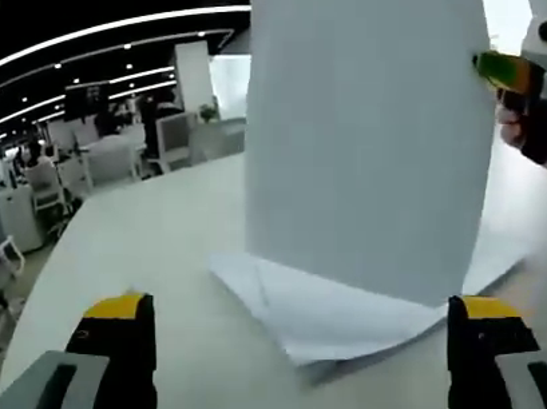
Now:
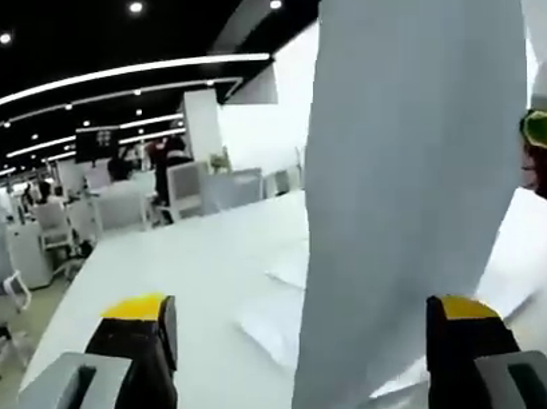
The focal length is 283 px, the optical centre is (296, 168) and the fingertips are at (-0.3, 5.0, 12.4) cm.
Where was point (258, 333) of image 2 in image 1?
[238, 286]
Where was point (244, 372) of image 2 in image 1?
[221, 328]
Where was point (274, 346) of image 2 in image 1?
[253, 301]
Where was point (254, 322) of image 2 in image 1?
[233, 274]
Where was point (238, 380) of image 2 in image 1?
[215, 337]
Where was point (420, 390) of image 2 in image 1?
[398, 356]
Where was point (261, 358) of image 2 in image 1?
[240, 314]
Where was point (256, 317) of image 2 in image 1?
[234, 269]
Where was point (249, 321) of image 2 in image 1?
[227, 272]
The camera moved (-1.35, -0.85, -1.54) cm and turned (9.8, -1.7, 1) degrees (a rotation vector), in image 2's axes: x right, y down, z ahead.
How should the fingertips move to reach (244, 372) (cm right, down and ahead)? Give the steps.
Match in image 1: (221, 328)
Lens distortion: too large to triangulate
Depth: about 23.2 cm
Right of the camera: about -5.4 cm
Down from the camera: about 21.1 cm
From the fingertips = (right, down, depth) - fingertips = (-5.4, 21.1, 23.2) - (-0.3, 5.0, 12.4) = (-5.1, 16.1, 10.8) cm
Is that point where the fingertips would close? no
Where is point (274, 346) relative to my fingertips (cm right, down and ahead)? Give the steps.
Match in image 1: (253, 301)
Lens distortion: too large to triangulate
Depth: about 26.9 cm
Right of the camera: about -2.4 cm
Down from the camera: about 19.9 cm
From the fingertips = (right, down, depth) - fingertips = (-2.4, 19.9, 26.9) - (-0.3, 5.0, 12.4) = (-2.1, 14.9, 14.5) cm
Is that point where the fingertips would close? no
